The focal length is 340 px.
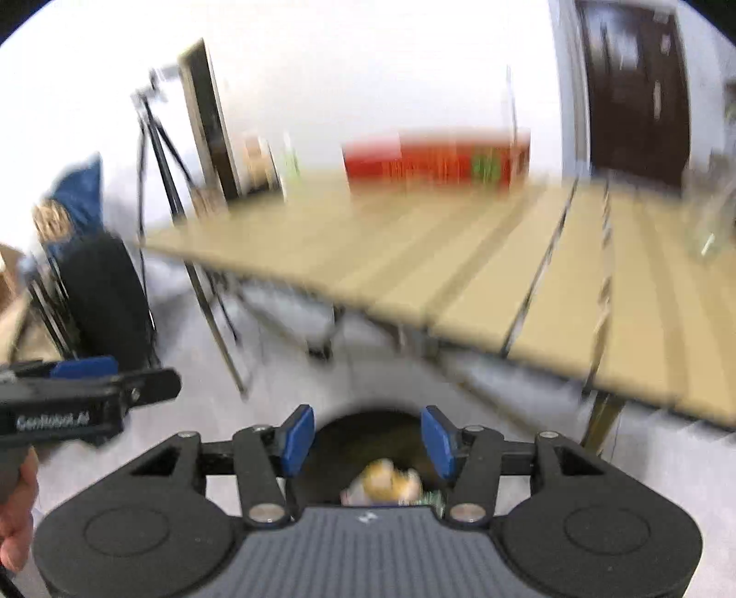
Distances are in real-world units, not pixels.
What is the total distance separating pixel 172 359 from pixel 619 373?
1359 mm

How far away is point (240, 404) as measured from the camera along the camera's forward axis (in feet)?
3.031

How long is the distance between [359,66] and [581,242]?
2101 mm

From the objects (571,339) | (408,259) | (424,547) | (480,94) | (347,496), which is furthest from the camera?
(480,94)

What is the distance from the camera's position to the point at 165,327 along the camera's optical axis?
1393 millimetres

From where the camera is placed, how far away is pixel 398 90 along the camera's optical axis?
1.651m

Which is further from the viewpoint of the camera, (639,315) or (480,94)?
(480,94)

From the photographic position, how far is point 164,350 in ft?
4.041

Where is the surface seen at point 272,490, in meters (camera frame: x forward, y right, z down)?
(0.063, -0.020, 0.033)

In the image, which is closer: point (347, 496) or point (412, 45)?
point (347, 496)

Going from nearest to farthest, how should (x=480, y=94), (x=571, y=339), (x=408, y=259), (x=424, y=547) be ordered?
(x=424, y=547) < (x=571, y=339) < (x=408, y=259) < (x=480, y=94)

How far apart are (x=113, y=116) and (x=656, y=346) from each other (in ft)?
5.911

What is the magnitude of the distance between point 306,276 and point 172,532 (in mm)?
304

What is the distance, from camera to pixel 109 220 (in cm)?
112.0

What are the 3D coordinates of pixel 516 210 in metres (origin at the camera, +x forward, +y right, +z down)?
(0.419, 0.203, -0.167)

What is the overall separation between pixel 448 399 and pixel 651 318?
65.9cm

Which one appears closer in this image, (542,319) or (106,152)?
(542,319)

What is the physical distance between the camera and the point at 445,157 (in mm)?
519

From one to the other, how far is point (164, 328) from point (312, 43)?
210.2 cm

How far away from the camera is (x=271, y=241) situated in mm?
448

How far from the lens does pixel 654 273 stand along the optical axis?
24.9 cm

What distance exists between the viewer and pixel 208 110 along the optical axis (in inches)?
121.16

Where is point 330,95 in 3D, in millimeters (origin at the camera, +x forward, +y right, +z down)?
(1931, -266, -1627)
